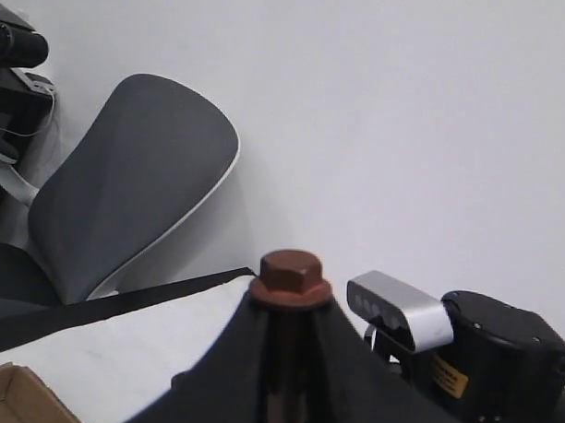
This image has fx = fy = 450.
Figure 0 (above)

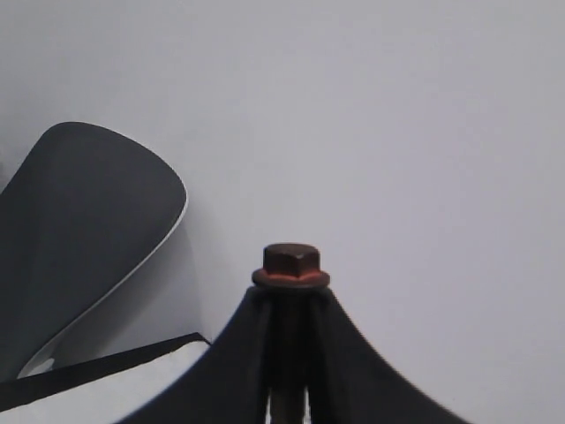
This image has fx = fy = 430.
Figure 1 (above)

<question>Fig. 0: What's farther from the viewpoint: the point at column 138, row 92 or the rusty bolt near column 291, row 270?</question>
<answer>I think the point at column 138, row 92.</answer>
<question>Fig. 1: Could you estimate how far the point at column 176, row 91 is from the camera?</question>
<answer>Depth: 88.7 centimeters.</answer>
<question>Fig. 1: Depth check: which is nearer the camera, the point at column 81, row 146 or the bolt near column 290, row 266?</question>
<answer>The bolt near column 290, row 266 is nearer.</answer>
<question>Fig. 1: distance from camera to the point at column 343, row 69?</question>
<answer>Approximately 73.3 centimeters.</answer>
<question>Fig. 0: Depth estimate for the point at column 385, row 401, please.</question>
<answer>Roughly 7.1 centimeters.</answer>
